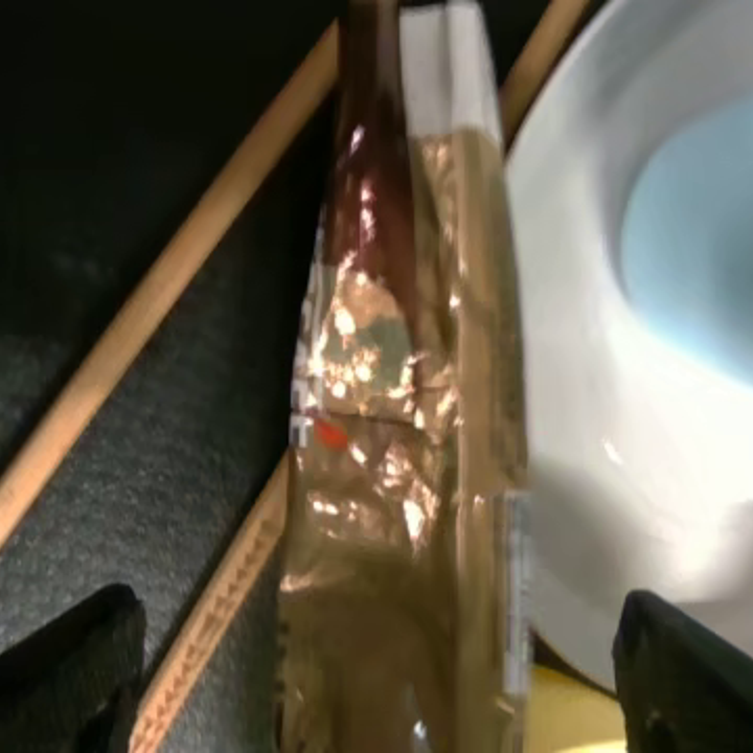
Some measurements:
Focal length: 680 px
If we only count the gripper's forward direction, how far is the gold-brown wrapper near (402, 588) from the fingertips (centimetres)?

1.2 centimetres.

